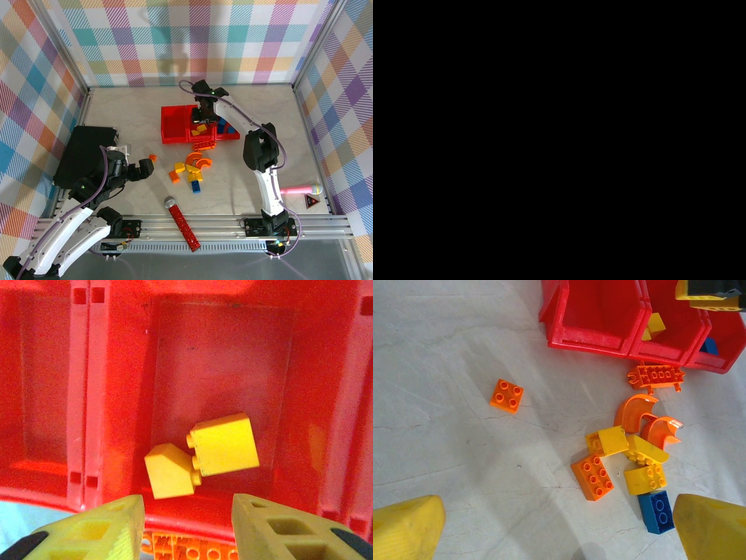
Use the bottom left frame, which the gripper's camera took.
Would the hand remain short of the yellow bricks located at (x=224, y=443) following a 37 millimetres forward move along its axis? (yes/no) yes
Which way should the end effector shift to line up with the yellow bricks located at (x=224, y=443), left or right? right
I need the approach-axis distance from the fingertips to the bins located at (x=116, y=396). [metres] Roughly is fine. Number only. 0.05
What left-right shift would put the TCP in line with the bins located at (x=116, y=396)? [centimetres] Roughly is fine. left: 4
